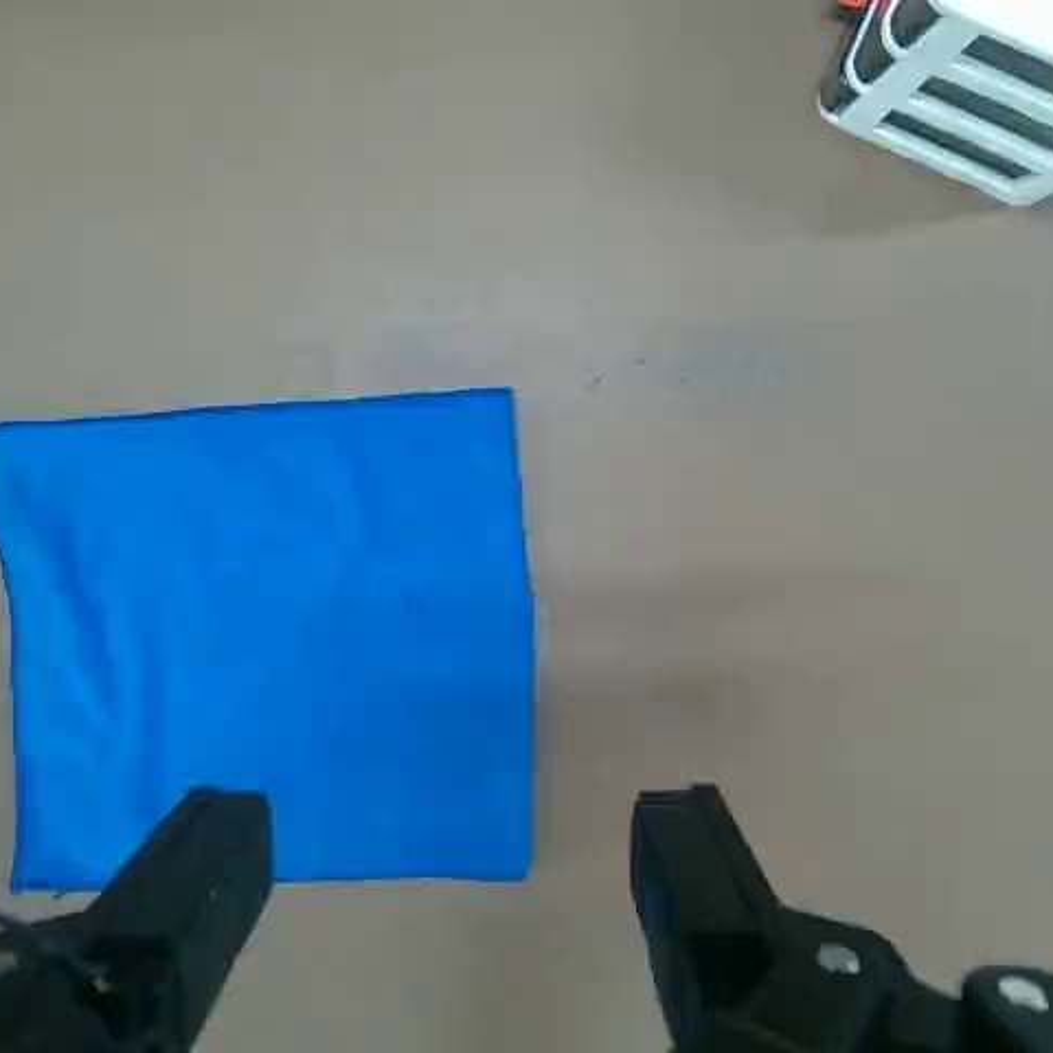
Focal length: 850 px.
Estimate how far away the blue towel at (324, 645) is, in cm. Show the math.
Actual span ≈ 37.0 cm
Opposite edges: (14, 666), (531, 632)
Span in the image = √((531 − 14)² + (666 − 632)²) = 518 px
Distance = focal length × actual span / span in the image = 850 × 37.0 / 518 = 60.7 cm
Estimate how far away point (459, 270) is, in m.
0.578
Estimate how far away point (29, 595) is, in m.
0.596
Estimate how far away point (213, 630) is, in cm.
59.9
